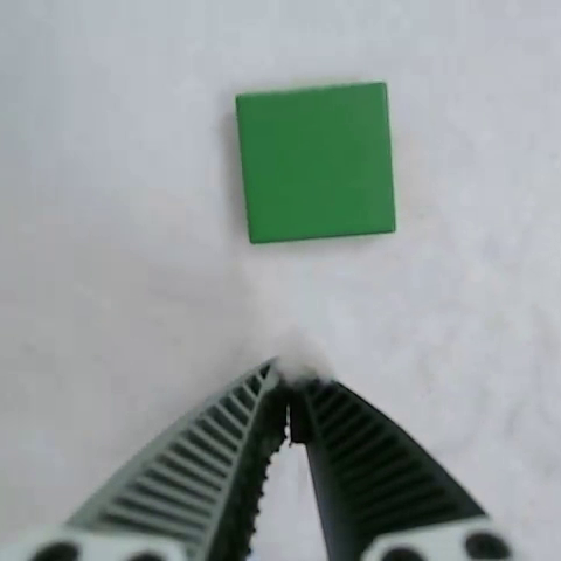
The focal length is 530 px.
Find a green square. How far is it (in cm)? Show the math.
Pixel: (314, 160)
Opposite edges: (241, 169), (392, 156)
Span in pixels = √((392 - 241)² + (169 - 156)²) = 152 px
True span ≈ 3.5 cm
Distance = focal length × true span / span in pixels = 530 × 3.5 / 152 = 12.2 cm
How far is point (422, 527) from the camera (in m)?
0.08
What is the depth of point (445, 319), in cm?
13.7
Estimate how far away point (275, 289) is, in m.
0.14
